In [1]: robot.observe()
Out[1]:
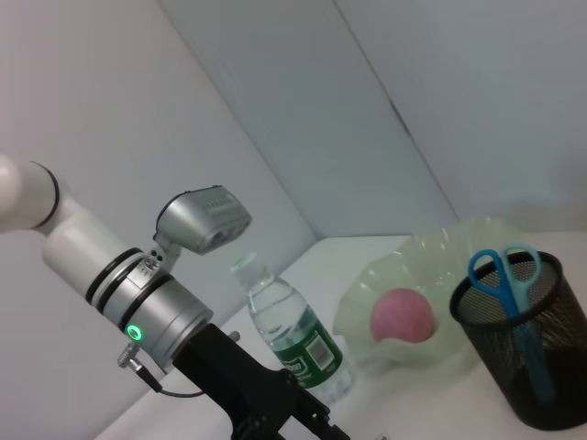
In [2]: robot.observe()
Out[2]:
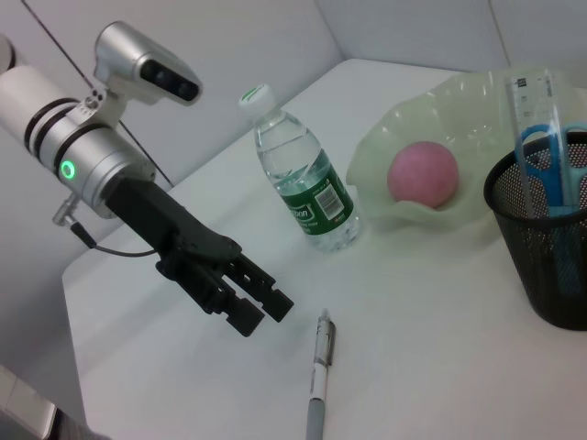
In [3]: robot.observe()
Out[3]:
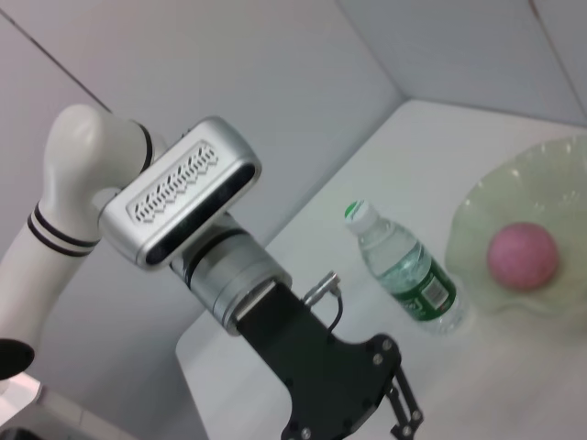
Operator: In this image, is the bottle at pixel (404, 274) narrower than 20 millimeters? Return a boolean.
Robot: False
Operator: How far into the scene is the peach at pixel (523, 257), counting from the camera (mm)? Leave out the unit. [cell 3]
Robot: 533
